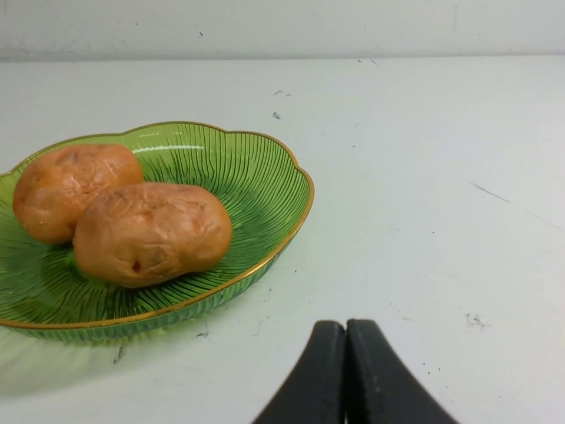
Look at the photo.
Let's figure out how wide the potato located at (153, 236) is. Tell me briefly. Maybe 6.2 cm.
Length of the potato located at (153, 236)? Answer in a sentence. I'd say 9.6 cm.
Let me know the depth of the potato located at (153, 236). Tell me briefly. 32.0 cm from the camera.
